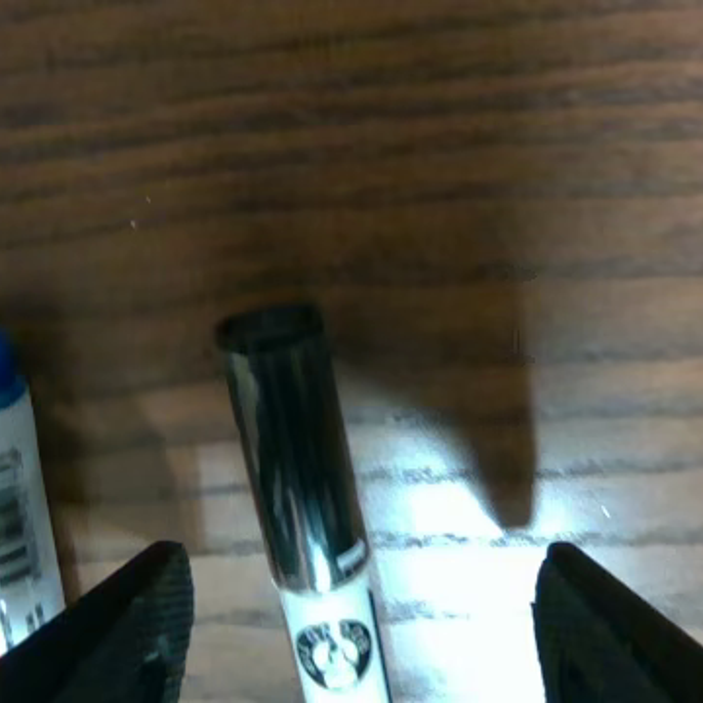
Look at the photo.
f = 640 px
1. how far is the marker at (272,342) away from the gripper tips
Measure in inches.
Something like 1.6 inches.
